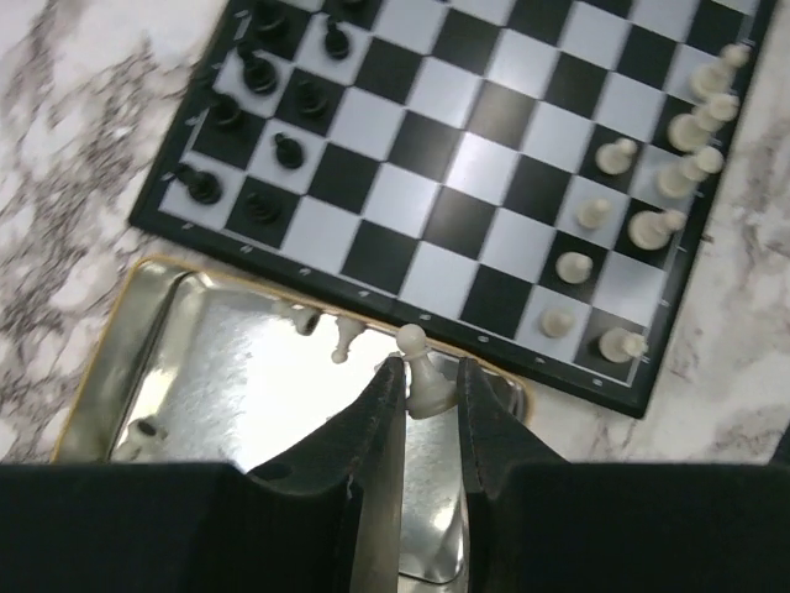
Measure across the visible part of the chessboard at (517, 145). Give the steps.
Actual size ≈ 27.8 cm
Edge pixels: (210, 43), (709, 210)
Apparent size = √((709 - 210)² + (210 - 43)²) = 526 px
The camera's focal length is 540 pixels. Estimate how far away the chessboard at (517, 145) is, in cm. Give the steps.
Depth = focal length × actual size / apparent size = 540 × 27.8 / 526 = 28.5 cm
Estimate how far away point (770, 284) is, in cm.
30.3
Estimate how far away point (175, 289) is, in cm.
27.3
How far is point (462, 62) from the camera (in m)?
0.284
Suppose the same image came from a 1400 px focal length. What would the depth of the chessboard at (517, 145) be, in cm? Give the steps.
Depth = focal length × actual size / apparent size = 1400 × 27.8 / 526 = 74.0 cm
